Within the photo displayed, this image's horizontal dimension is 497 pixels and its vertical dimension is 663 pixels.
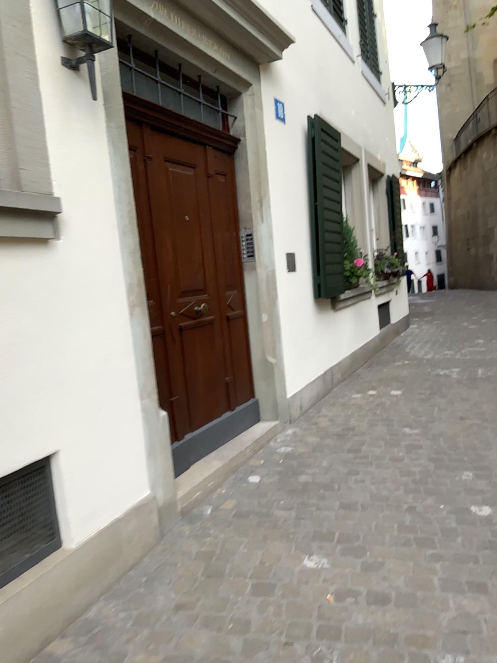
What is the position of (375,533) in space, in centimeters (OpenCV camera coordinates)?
(56, 91, 241)

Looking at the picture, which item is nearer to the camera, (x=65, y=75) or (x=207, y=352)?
(x=65, y=75)

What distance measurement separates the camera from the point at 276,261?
13.2 feet

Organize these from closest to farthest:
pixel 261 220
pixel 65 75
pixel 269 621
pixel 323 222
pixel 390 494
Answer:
pixel 269 621 → pixel 65 75 → pixel 390 494 → pixel 261 220 → pixel 323 222

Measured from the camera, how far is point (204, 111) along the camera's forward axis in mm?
3516

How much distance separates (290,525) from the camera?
2.54m

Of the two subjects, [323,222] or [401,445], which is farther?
[323,222]

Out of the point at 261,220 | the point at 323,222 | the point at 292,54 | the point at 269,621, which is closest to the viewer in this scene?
the point at 269,621

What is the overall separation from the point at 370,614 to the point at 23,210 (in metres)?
1.81

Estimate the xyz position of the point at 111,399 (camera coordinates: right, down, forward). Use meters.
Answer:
(-0.56, 0.31, 2.31)

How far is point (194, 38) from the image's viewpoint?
309 cm

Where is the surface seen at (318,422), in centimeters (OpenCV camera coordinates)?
(52, 71, 404)

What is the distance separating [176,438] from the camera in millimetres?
2973

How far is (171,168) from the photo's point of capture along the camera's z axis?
10.3 feet

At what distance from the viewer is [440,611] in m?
1.89

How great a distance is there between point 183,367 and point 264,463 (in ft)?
2.46

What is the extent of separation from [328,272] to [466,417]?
1.67m

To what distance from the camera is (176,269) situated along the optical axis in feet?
10.3

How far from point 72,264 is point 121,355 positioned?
0.47 metres

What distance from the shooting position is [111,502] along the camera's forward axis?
7.45ft

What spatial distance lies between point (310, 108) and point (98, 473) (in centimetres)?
376

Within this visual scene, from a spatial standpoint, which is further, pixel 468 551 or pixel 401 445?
pixel 401 445

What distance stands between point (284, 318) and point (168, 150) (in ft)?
5.00
